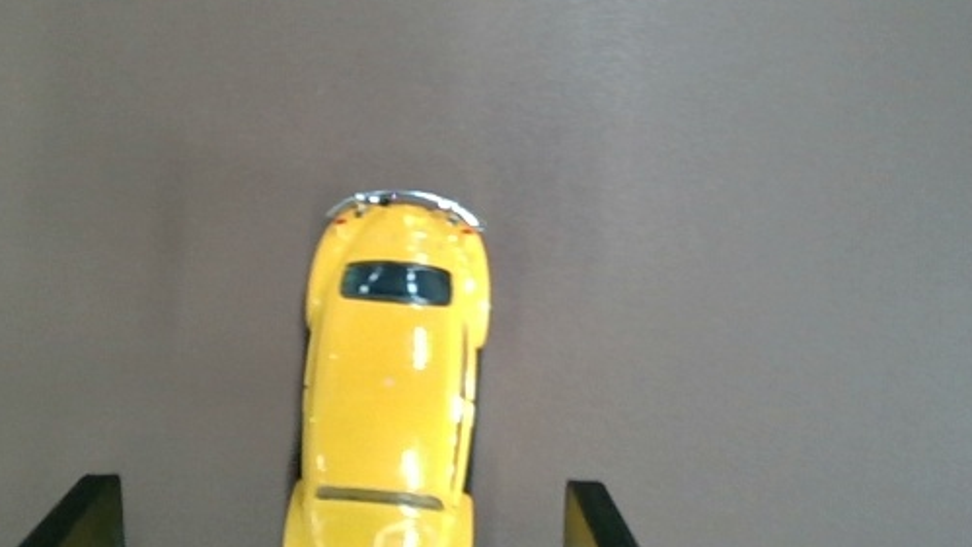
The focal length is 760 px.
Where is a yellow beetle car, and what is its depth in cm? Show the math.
Pixel: (398, 298)
Endpoints: (303, 399), (474, 411)
Span in pixels = √((474 − 303)² + (411 − 399)²) = 171 px
True span ≈ 4.1 cm
Depth = focal length × true span ÷ span in pixels = 760 × 4.1 ÷ 171 = 18.2 cm
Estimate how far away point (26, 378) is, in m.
0.208
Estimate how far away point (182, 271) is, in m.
0.209
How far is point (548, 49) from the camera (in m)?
0.212
